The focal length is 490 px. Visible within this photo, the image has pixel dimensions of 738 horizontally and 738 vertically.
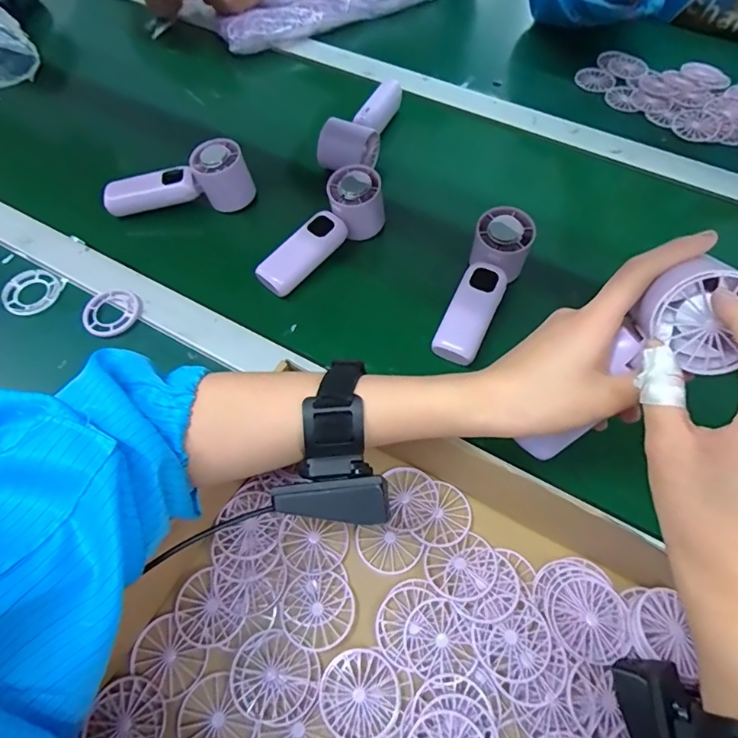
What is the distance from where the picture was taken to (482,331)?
44.6cm

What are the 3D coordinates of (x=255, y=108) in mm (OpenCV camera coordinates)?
(-186, -429, 799)

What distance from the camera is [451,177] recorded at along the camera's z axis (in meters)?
0.758

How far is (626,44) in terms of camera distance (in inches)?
28.95

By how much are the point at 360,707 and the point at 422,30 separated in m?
0.902

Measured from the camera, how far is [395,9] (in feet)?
2.457

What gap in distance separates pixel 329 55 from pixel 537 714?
78.6 cm

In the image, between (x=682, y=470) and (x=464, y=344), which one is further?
(x=464, y=344)

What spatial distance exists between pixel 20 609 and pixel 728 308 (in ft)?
1.085

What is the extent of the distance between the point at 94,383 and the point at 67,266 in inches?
12.17

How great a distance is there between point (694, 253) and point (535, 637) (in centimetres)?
25.6

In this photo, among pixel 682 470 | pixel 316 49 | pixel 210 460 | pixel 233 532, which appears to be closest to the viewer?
pixel 682 470

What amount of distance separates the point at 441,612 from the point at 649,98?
2.207 ft

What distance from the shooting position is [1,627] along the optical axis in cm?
18.5

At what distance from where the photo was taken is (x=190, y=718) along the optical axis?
0.308 metres

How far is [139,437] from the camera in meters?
0.244

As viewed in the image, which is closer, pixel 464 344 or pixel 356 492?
pixel 356 492

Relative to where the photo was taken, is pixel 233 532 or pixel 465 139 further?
pixel 465 139

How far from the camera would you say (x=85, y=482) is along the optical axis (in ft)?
0.707

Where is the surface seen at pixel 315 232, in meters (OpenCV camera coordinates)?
(-0.054, -0.136, 0.484)

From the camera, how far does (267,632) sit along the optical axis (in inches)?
13.03

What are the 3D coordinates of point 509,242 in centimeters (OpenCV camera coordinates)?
(13.1, -11.8, 45.1)

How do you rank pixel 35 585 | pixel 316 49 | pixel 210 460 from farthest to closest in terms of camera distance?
pixel 316 49 > pixel 210 460 > pixel 35 585
